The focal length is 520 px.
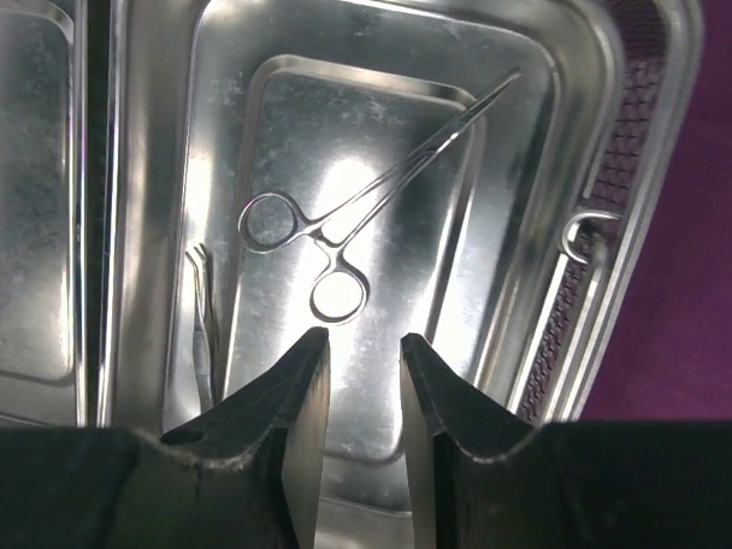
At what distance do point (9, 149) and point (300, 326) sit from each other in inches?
5.86

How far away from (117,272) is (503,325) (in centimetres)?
17.6

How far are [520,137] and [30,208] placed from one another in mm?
215

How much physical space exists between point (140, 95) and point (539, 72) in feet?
0.525

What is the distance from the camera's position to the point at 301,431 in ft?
0.296

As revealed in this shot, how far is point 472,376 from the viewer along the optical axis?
0.236 meters

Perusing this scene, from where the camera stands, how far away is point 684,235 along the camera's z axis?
21.1 cm

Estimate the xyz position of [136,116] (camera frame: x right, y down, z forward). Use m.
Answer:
(-0.095, -0.066, 0.218)

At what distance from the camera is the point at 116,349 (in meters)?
0.250

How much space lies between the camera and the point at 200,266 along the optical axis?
9.29 inches

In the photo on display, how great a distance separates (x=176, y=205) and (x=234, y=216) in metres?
0.026

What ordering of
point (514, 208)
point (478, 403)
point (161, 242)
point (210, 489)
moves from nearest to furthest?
point (210, 489), point (478, 403), point (514, 208), point (161, 242)

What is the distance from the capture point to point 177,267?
0.237 metres

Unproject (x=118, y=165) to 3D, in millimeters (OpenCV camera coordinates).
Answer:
(-105, -46, 223)

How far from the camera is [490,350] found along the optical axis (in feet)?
0.764

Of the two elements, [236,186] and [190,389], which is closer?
[236,186]

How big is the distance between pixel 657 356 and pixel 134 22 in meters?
0.256

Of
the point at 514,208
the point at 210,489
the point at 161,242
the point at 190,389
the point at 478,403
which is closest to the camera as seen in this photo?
the point at 210,489

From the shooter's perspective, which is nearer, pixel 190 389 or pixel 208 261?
pixel 208 261

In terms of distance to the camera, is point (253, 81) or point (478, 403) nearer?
point (478, 403)

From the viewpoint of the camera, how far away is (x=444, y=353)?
0.769 feet

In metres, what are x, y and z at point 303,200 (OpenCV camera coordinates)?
(-0.026, -0.031, 0.222)

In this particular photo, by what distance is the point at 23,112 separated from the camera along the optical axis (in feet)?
0.731
